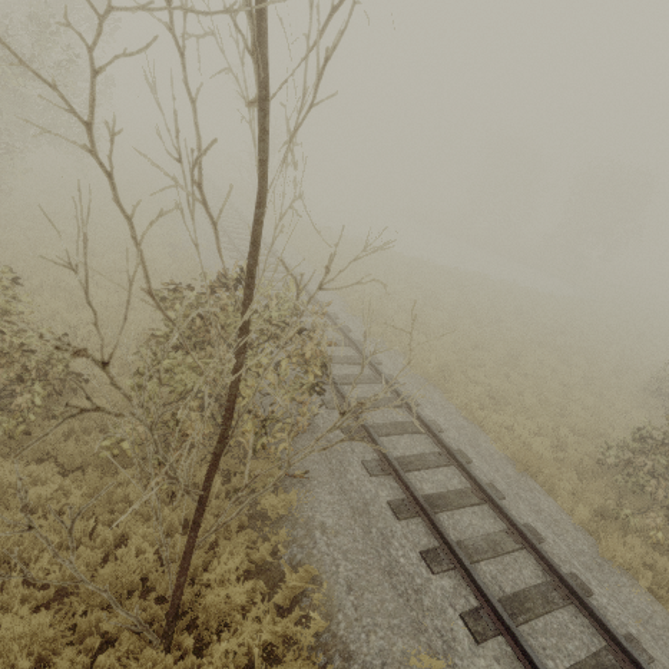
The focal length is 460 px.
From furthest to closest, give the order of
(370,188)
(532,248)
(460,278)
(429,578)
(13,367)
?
1. (370,188)
2. (532,248)
3. (460,278)
4. (13,367)
5. (429,578)

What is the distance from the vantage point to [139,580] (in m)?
6.30

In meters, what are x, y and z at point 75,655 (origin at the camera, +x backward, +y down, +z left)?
(-5.26, 3.37, 2.69)

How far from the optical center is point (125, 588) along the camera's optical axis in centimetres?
623

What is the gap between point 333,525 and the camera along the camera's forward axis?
7.34m

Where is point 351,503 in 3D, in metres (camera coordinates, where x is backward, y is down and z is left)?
(-7.82, 2.84, -0.33)

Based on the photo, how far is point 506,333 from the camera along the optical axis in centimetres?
1955

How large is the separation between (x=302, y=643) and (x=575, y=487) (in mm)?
7439

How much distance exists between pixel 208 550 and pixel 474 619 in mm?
3897

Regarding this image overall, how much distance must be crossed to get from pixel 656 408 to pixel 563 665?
42.3ft

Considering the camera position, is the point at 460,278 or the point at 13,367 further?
the point at 460,278

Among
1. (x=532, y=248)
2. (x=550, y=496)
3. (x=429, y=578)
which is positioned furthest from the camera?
(x=532, y=248)

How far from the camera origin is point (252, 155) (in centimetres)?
3125

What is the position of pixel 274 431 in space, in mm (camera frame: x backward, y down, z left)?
(-8658, 1776, 1055)

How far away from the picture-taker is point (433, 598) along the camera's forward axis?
6341 millimetres

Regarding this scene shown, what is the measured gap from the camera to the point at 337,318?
15094 mm

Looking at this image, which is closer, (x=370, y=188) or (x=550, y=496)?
(x=550, y=496)

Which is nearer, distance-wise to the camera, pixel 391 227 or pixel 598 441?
pixel 598 441

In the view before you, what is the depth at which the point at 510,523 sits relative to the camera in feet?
25.8

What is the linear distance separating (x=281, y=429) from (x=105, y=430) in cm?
316
